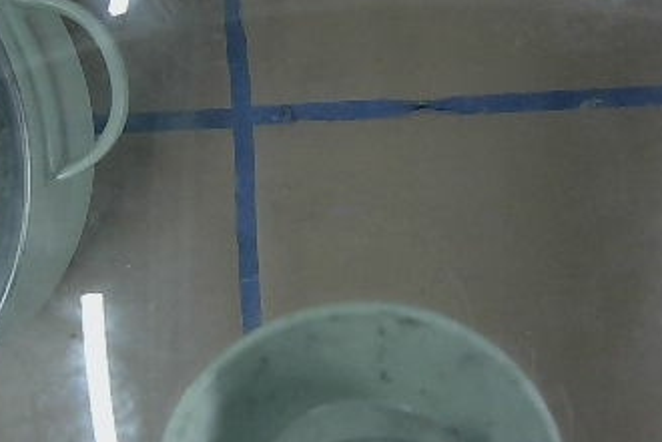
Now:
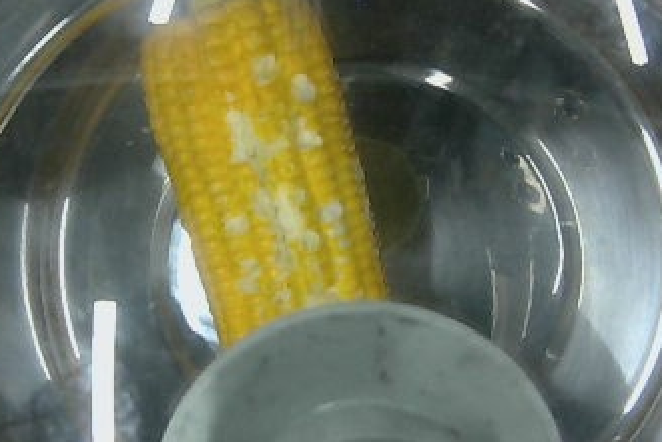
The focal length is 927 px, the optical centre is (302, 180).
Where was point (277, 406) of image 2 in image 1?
moved
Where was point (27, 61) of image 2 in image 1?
out of view
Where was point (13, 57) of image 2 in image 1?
out of view
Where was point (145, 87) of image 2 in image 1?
out of view
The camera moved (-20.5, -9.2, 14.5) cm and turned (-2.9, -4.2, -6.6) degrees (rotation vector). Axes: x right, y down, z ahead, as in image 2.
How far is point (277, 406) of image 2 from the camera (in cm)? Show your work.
Same point in image 1: it moved, so can't triangulate
Depth by eye: about 15.4 cm
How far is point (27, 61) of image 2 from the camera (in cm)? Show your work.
Same point in image 1: out of view, so can't triangulate
Depth by eye: about 19.8 cm
